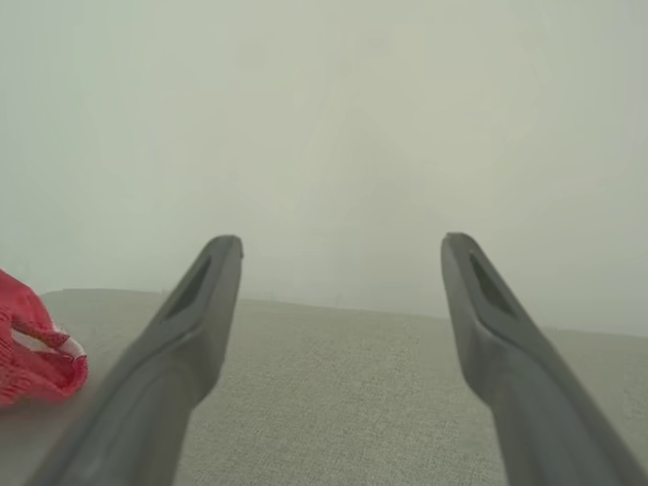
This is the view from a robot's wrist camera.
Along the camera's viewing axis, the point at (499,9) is 46.6 centimeters out.
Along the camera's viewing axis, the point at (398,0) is 50.1 centimeters out.
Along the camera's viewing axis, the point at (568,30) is 44.7 centimeters out.
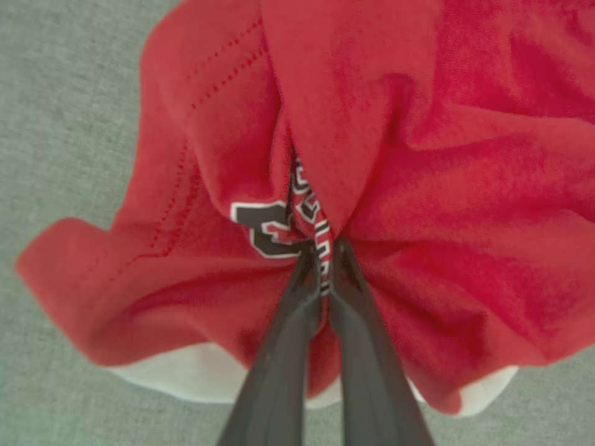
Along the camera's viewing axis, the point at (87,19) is 8.5 centimeters out.
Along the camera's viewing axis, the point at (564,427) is 11.8 centimeters out.
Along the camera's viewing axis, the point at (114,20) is 8.6 centimeters out.
